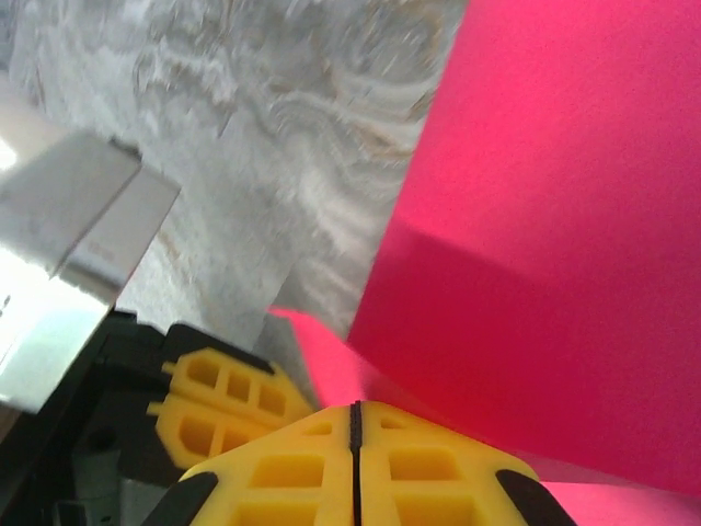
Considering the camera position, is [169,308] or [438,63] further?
[169,308]

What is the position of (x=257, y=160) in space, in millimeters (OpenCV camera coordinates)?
(-37, -41, 170)

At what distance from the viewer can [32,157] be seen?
73 millimetres

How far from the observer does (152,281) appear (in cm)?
23.8

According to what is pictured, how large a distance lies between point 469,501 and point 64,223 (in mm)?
74

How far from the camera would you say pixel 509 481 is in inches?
2.36

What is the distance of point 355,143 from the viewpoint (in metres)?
0.137

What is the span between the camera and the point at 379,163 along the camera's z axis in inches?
5.16

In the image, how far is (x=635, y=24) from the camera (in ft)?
0.283

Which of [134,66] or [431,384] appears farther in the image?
[134,66]

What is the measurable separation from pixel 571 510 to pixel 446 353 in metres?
0.048

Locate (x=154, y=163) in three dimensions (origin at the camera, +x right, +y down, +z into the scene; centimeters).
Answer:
(-10.6, -5.4, 22.9)

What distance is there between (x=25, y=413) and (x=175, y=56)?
176 mm

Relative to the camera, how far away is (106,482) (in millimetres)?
108

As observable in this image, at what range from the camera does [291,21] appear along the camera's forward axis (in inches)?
6.01

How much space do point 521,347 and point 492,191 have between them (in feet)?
0.136

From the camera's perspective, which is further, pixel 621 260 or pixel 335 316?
pixel 335 316
